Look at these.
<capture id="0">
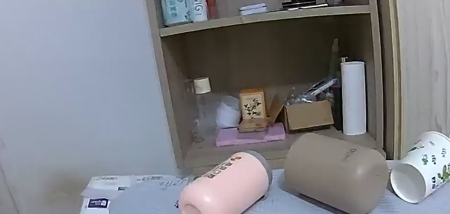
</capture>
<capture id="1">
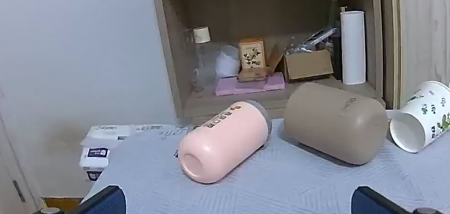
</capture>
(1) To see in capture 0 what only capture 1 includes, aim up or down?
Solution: down
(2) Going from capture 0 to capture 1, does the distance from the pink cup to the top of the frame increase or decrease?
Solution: decrease
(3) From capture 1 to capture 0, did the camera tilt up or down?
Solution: up
